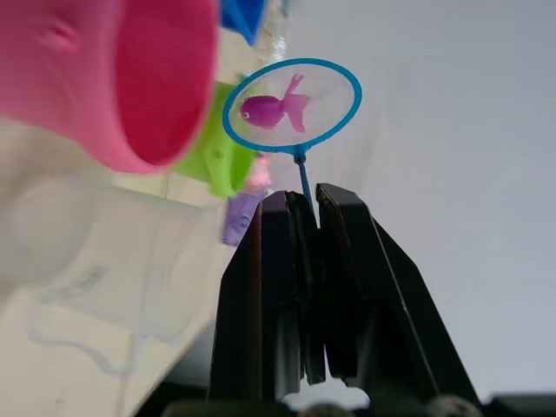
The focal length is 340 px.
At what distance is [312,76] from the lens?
0.191 m

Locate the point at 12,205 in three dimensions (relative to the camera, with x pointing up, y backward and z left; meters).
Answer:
(0.000, -0.206, 0.163)

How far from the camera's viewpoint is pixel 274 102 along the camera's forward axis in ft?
0.631

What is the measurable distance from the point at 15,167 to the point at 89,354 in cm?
20.8

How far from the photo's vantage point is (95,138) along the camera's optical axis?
14.4 cm

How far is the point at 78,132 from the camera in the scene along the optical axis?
0.145m

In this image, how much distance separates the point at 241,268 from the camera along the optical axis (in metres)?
0.065

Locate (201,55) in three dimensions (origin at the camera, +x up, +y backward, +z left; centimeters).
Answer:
(9.3, -21.0, 4.7)

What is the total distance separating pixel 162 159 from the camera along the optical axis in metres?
0.187

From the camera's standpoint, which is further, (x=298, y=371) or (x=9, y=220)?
(x=9, y=220)

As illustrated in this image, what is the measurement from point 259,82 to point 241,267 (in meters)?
0.157

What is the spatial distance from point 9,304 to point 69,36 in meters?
0.187

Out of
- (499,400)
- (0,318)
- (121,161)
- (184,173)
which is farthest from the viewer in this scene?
(184,173)

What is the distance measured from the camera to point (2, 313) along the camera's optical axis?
0.217m

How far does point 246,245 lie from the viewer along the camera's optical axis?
0.228 ft

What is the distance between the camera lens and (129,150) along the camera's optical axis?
0.506ft

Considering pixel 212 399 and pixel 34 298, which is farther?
pixel 34 298

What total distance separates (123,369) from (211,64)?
36.4cm

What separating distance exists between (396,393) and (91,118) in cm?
14.1

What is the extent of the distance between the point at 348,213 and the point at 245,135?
0.438 feet

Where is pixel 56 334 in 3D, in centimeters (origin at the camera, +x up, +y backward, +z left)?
(-10.2, -26.4, 17.5)

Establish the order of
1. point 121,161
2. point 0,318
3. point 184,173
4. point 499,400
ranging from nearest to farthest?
1. point 499,400
2. point 121,161
3. point 0,318
4. point 184,173
